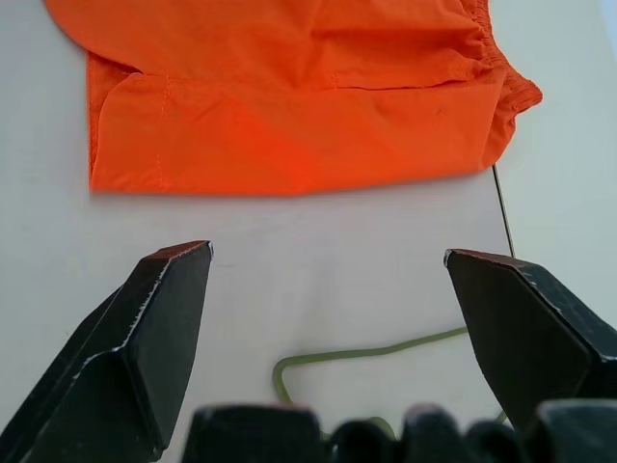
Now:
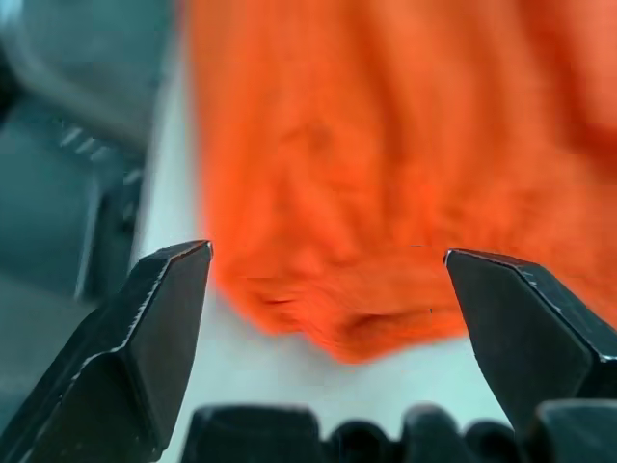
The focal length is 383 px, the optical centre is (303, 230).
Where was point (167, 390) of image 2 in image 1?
on the gripper
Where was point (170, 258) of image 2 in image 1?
on the gripper
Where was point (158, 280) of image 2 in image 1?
on the gripper
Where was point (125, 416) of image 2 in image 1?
on the gripper
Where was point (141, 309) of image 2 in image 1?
on the gripper
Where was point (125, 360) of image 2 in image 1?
on the gripper
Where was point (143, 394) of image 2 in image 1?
on the gripper
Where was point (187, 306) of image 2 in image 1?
on the gripper
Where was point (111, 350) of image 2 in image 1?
on the gripper
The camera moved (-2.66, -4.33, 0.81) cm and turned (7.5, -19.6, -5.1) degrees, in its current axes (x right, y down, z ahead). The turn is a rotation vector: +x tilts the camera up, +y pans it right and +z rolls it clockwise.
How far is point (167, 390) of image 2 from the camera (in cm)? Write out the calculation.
Match in image 1: it moves with the camera, so can't triangulate
Depth ≈ 6.9 cm
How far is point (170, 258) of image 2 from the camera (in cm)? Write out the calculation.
Match in image 1: it moves with the camera, so can't triangulate
Depth ≈ 7.7 cm
